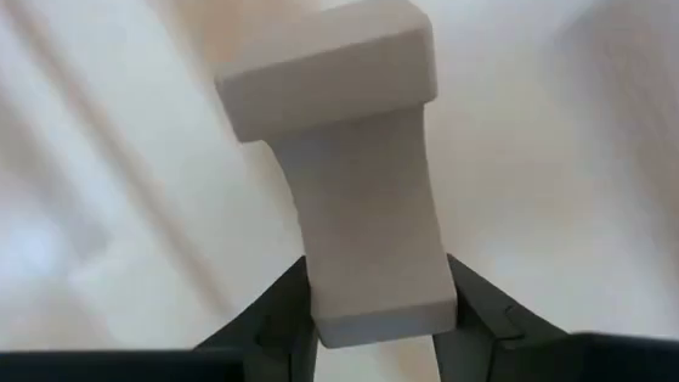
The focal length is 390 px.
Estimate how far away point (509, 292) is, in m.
0.13
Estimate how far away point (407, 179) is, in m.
0.08
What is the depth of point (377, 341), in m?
0.09
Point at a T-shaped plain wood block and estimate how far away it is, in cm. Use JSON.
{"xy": [345, 180], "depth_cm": 8.3}
